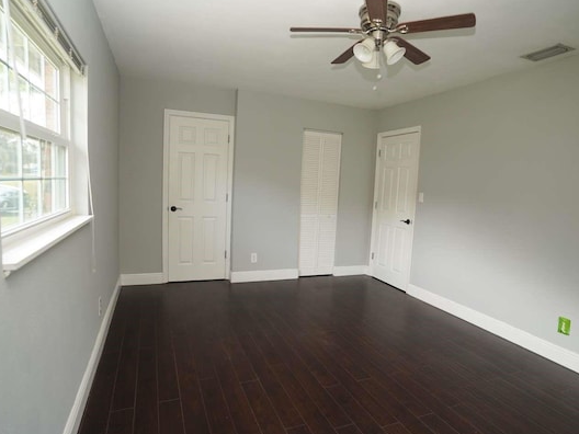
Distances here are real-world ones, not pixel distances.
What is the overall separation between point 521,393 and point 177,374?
240 cm

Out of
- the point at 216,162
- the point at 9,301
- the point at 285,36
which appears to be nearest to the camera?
the point at 9,301

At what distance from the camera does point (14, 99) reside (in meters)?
1.28

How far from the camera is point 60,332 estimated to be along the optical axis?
1599mm

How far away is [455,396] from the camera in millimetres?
2254

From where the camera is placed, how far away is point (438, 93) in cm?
398

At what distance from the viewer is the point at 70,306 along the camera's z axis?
1.77 metres

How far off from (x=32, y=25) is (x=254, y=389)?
2.25 meters

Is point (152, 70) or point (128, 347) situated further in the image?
point (152, 70)

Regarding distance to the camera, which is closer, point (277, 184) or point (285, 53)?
point (285, 53)

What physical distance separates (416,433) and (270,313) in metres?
1.89

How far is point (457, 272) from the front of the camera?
3685mm

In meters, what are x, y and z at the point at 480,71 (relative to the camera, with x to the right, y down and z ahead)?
(1.83, -1.39, 3.21)

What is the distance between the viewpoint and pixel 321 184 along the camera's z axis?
4.96m

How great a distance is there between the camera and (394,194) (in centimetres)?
471

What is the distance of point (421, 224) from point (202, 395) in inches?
125

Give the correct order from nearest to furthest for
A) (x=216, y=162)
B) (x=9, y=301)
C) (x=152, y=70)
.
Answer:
(x=9, y=301) → (x=152, y=70) → (x=216, y=162)

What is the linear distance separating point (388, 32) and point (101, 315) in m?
2.85

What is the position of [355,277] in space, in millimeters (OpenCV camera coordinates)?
(1001, 915, 5075)

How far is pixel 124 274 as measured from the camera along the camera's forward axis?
4.23m

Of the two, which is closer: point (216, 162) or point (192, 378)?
point (192, 378)

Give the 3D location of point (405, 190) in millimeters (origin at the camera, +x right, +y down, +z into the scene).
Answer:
(1552, -357, 4512)

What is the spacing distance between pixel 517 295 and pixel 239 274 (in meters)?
3.15
